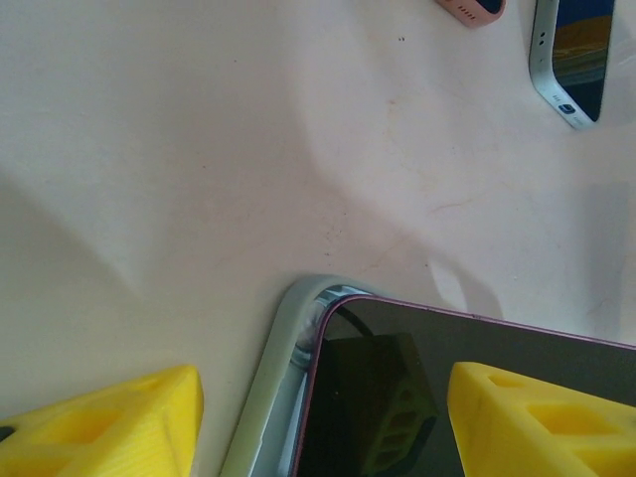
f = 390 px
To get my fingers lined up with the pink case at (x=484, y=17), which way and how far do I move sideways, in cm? Looks like 6.6 centimeters right.
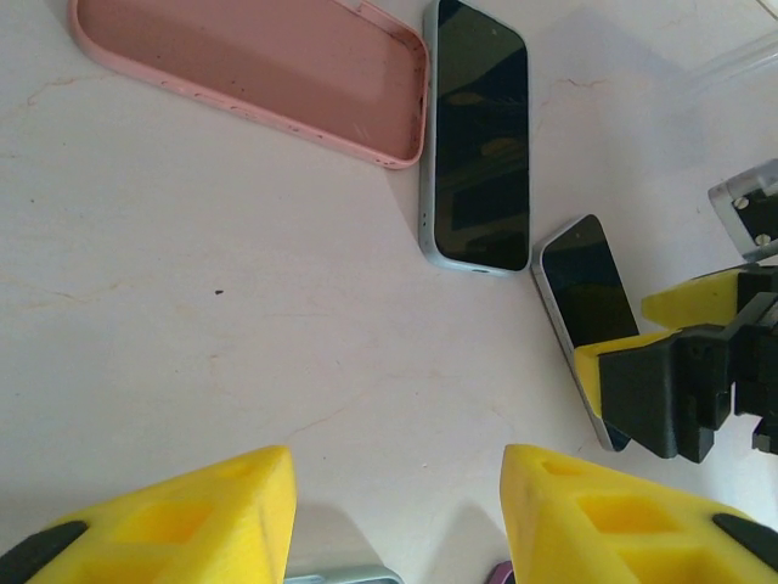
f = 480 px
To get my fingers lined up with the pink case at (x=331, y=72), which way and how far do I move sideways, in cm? Looks like 3.0 centimeters left.
